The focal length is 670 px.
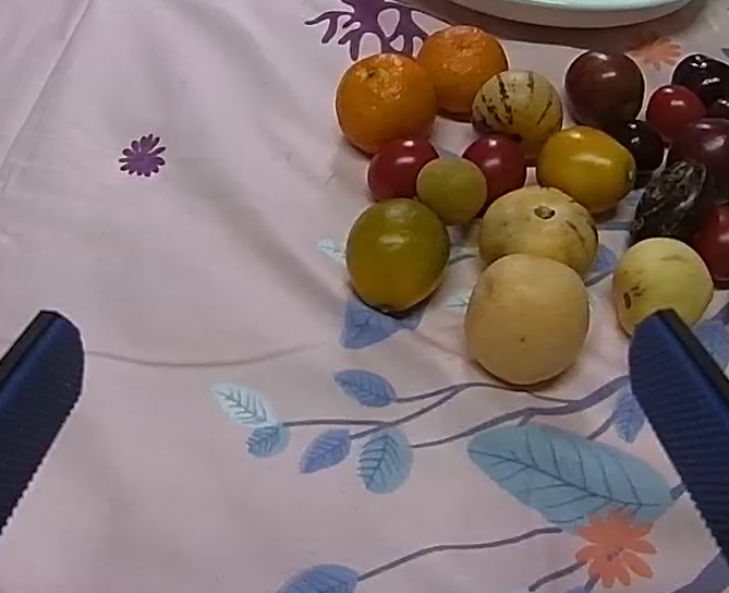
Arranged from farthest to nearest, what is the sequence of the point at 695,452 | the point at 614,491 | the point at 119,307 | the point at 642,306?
the point at 119,307 > the point at 642,306 > the point at 614,491 > the point at 695,452

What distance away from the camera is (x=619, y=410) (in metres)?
0.227

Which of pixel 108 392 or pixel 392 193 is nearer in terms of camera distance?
pixel 108 392

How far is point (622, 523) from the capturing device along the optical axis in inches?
7.97

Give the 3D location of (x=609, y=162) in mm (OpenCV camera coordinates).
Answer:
(101, -51, 259)

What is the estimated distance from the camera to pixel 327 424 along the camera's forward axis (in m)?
0.235

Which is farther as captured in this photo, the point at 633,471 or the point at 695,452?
the point at 633,471

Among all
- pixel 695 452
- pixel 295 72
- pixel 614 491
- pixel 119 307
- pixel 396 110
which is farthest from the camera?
pixel 295 72

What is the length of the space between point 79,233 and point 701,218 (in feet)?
0.867

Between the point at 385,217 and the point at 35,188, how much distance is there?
17.6 centimetres

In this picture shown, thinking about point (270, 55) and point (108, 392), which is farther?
point (270, 55)

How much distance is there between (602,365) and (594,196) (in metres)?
0.072

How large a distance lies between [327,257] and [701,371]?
19.3cm

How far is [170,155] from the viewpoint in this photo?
307 mm

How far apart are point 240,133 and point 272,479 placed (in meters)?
0.171

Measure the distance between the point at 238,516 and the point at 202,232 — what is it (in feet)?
0.412

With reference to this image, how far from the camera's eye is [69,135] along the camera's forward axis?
1.032ft

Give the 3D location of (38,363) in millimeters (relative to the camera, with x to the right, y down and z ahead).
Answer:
(-51, 13, 97)

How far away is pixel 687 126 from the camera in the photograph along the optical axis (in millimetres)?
271

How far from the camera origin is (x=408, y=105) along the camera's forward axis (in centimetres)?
28.3

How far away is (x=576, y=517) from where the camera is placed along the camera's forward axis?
0.675 feet

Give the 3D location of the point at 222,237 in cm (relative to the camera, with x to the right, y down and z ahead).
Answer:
(-6.0, -2.4, 28.0)

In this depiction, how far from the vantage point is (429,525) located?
0.210 metres
